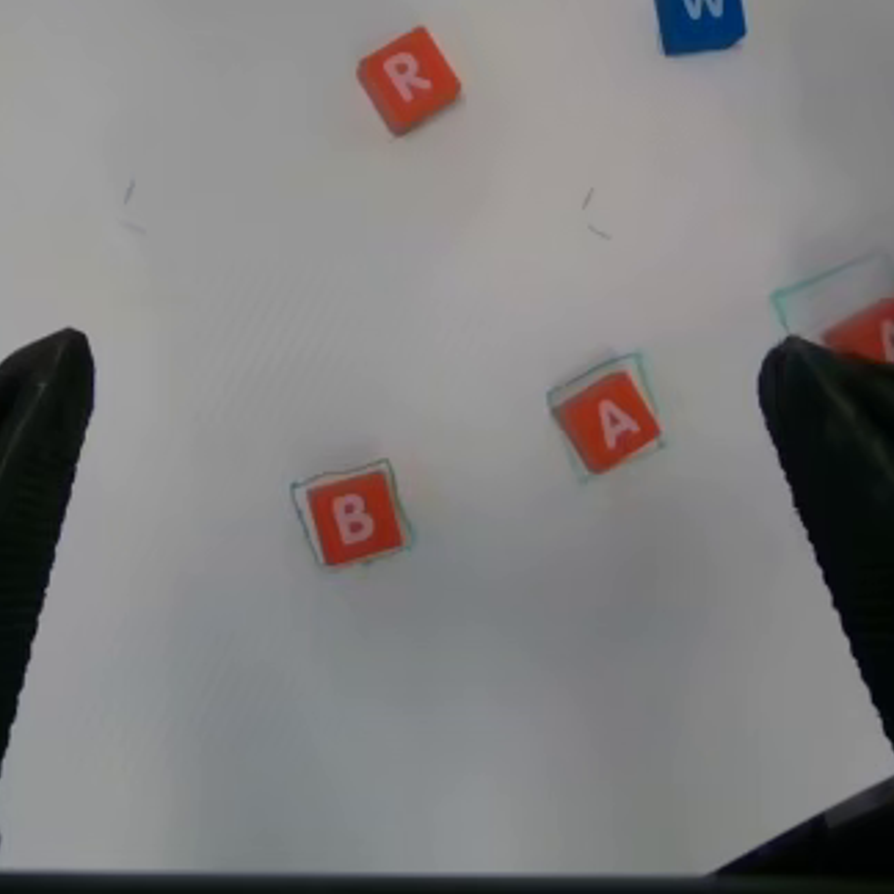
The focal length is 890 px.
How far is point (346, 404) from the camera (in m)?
0.350
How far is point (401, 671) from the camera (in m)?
0.348
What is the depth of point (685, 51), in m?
0.369
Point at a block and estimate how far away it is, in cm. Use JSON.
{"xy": [406, 78], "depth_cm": 34.1}
